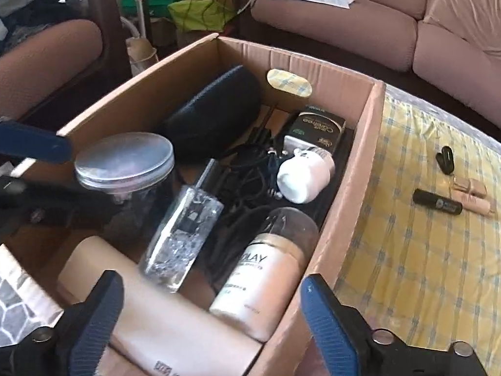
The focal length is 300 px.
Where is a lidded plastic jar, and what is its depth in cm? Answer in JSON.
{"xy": [124, 173], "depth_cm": 21.3}
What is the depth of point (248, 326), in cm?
17.5
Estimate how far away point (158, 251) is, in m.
0.208
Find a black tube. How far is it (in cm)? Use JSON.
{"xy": [439, 201], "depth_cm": 26.8}
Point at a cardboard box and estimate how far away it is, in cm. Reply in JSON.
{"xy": [360, 144], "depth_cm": 21.1}
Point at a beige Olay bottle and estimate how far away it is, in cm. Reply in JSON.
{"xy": [260, 261], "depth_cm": 19.7}
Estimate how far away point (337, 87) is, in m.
0.314
